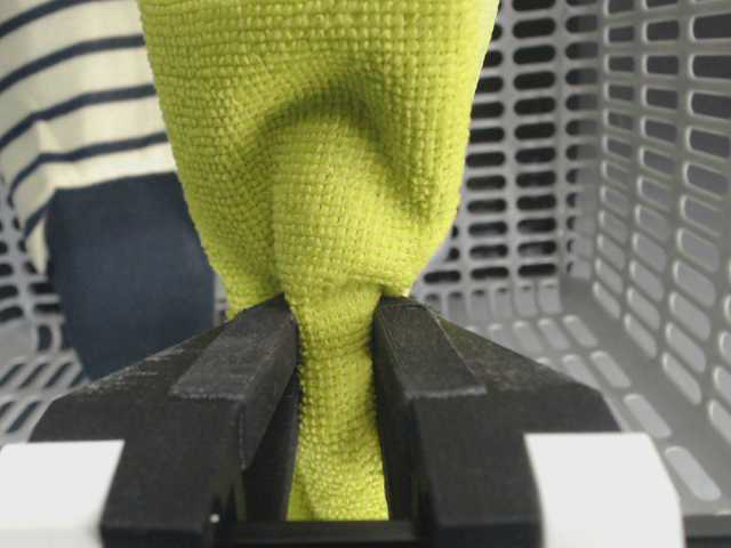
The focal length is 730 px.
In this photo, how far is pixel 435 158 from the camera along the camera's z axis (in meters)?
0.136

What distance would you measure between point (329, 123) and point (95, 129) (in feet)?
0.622

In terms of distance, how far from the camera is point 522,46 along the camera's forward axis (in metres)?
0.378

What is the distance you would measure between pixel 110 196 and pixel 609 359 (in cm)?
26.5

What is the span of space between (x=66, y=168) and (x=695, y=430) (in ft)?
0.973

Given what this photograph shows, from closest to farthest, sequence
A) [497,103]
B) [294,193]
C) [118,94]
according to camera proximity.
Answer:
[294,193], [118,94], [497,103]

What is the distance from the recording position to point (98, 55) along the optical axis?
286 mm

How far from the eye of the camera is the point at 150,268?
14.06 inches

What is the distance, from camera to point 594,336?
1.301 ft

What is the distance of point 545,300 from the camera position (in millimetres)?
432

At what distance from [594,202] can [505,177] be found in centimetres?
5.1

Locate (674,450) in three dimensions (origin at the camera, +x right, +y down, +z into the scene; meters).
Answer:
(0.146, 0.082, 0.327)

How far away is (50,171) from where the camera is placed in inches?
11.83

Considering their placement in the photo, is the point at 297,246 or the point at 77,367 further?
the point at 77,367

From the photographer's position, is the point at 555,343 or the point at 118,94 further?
the point at 555,343

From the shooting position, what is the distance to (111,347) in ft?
1.213

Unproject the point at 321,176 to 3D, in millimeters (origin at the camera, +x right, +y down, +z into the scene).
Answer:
(-6, -17, 136)

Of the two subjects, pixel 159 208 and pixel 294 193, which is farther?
pixel 159 208

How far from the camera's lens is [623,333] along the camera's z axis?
1.258 feet

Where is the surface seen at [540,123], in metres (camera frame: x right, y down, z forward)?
(0.104, -0.080, 0.401)

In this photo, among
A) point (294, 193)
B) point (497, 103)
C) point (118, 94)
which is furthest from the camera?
point (497, 103)

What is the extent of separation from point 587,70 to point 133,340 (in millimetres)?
275

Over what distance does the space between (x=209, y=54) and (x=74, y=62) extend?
179 millimetres
